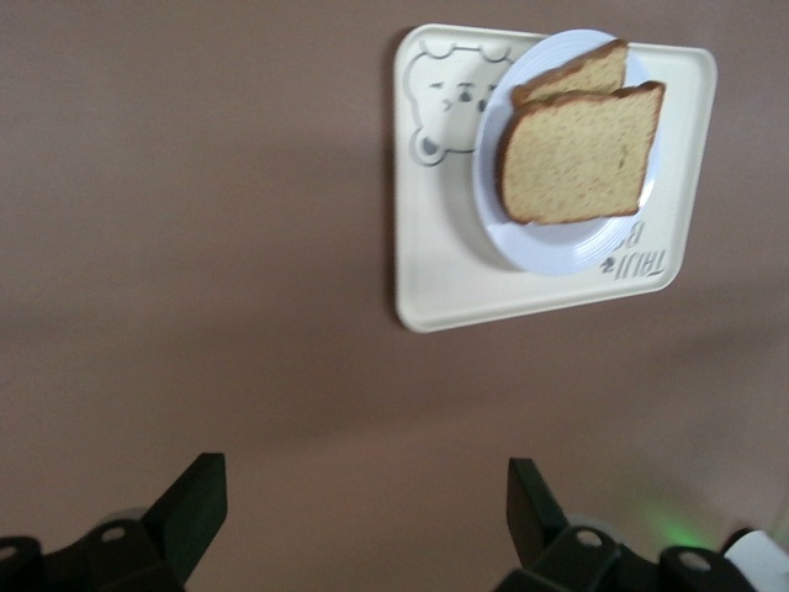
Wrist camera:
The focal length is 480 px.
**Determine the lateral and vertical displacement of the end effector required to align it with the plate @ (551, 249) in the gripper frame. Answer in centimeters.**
16.8 cm to the right, 8.6 cm up.

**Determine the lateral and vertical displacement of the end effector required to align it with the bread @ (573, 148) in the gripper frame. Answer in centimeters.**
15.9 cm to the right, 17.0 cm up.

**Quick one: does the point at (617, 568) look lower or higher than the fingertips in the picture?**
Lower.

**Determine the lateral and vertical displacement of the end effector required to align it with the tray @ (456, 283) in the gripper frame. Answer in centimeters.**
6.8 cm to the right, 5.3 cm up.

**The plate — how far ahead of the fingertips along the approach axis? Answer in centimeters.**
33.7 cm.

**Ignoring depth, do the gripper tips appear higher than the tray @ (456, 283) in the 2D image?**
No.

